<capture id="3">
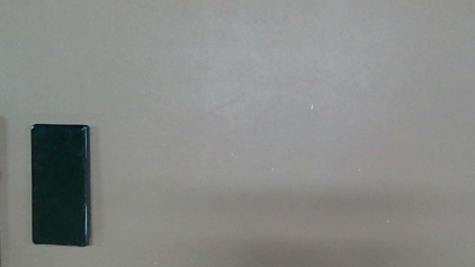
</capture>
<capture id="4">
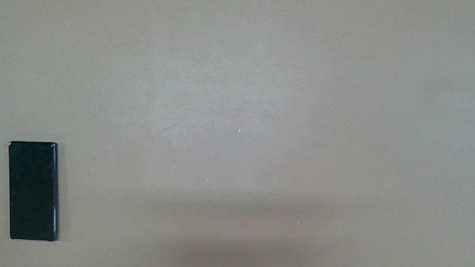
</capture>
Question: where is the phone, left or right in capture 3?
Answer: Left.

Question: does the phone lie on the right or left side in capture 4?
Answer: Left.

